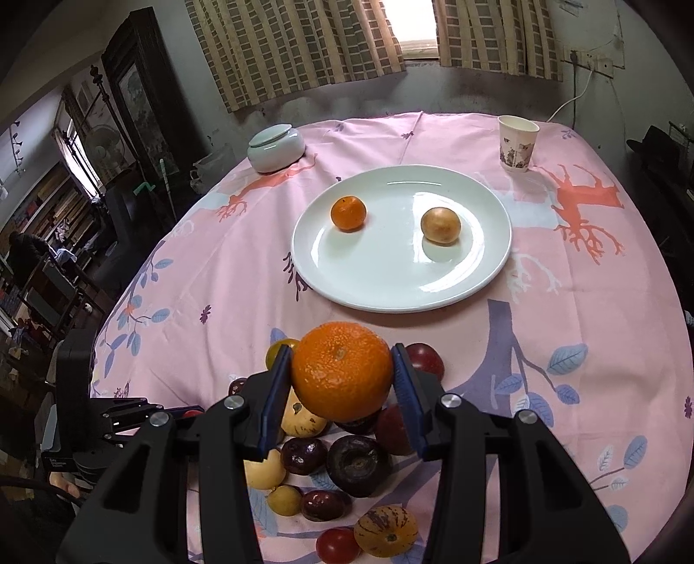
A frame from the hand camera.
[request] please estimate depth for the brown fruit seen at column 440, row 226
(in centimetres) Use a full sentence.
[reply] The range from the camera to the brown fruit seen at column 440, row 226 is 26.7 cm.
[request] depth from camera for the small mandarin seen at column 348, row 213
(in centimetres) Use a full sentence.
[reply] The estimated depth of the small mandarin seen at column 348, row 213 from the camera is 31.6 cm.
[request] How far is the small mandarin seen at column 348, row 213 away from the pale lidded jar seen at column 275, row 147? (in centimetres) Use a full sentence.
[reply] Taking depth into account, the small mandarin seen at column 348, row 213 and the pale lidded jar seen at column 275, row 147 are 32.9 cm apart.
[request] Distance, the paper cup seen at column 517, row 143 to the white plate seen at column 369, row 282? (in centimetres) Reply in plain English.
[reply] Straight-line distance, the paper cup seen at column 517, row 143 to the white plate seen at column 369, row 282: 32.2 cm.
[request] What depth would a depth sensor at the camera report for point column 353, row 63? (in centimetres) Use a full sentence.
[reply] Point column 353, row 63 sits 77.6 cm from the camera.
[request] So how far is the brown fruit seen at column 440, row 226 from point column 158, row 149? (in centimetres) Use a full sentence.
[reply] Measured in 3D, the distance from the brown fruit seen at column 440, row 226 to point column 158, row 149 is 183.1 cm.
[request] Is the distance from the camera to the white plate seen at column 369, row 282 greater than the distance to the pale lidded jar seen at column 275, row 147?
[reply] No.
